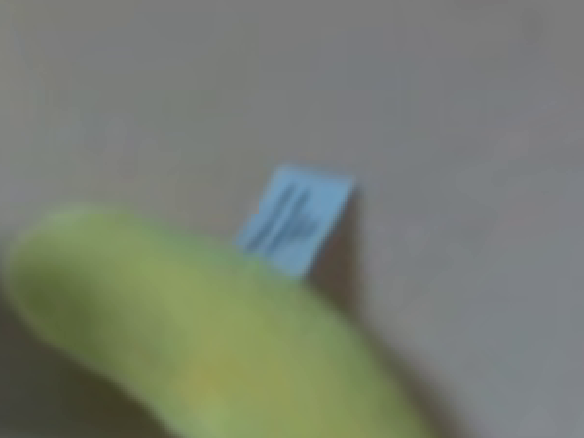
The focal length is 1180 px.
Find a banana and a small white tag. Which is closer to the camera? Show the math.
Banana: pixel (244, 365), depth ≈ 25.5 cm
Small white tag: pixel (304, 201), depth ≈ 30.5 cm
Comparison: 25.5 < 30.5
Closer: banana
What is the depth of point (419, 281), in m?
0.299
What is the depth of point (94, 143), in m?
0.317
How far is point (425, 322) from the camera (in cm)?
29.7
